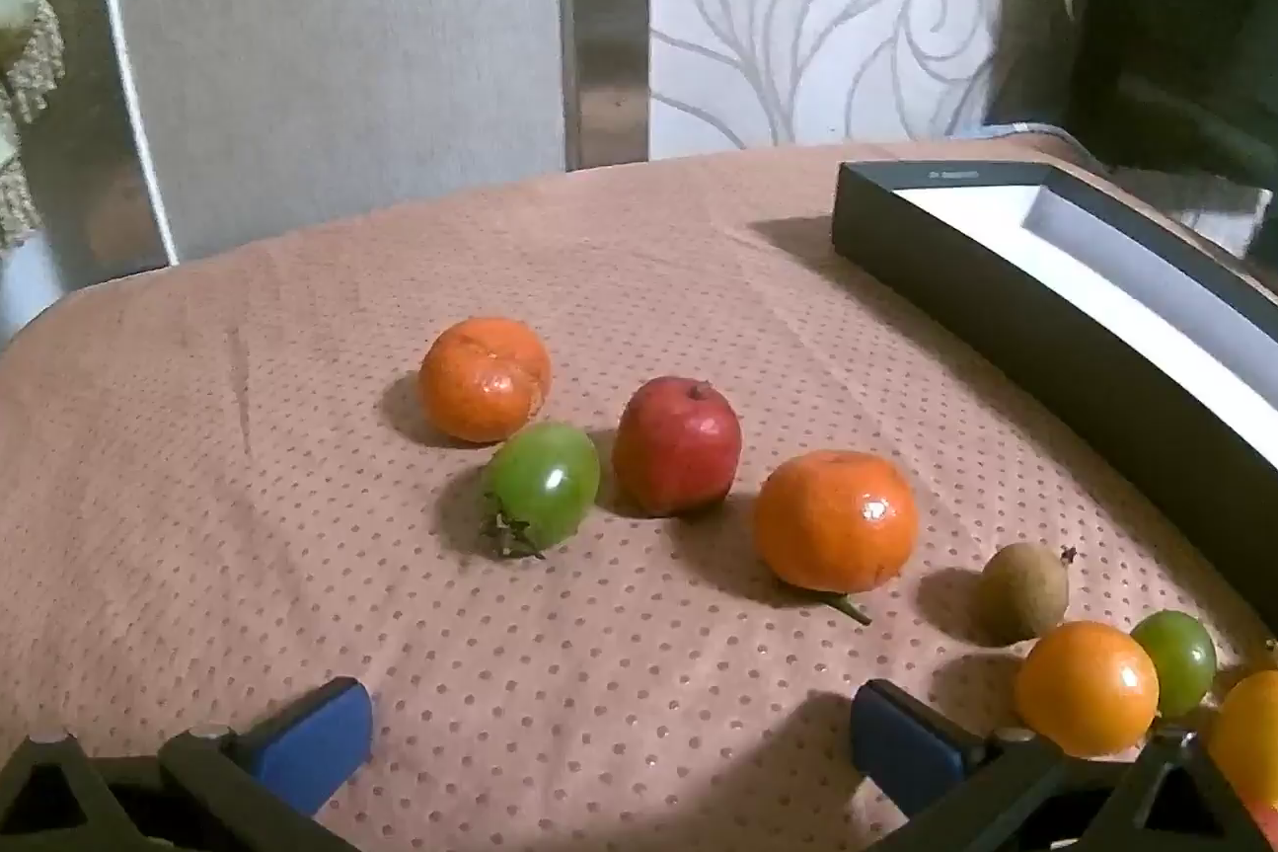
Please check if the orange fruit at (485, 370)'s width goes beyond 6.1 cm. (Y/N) N.
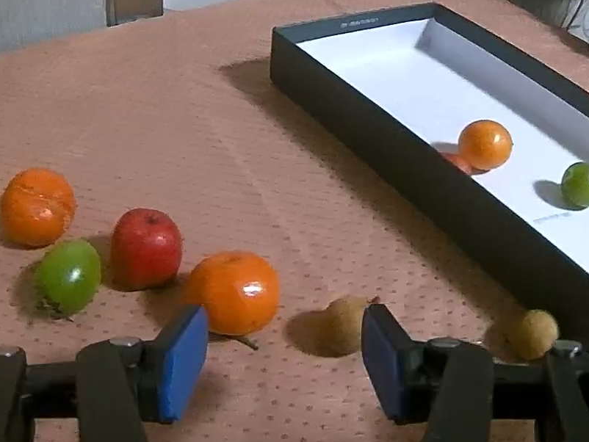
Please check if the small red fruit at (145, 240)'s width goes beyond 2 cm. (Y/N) Y.
